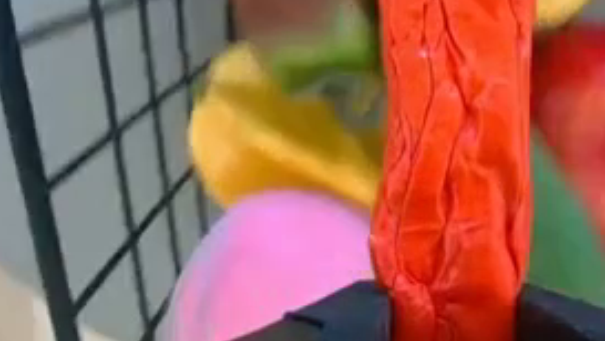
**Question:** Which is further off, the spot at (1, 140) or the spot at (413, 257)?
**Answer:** spot at (1, 140)

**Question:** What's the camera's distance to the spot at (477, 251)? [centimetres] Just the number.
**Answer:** 9.4

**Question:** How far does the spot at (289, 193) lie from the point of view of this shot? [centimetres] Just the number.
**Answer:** 19.4

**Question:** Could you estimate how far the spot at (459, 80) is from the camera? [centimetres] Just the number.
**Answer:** 9.6

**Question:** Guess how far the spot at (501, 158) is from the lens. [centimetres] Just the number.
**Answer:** 9.5

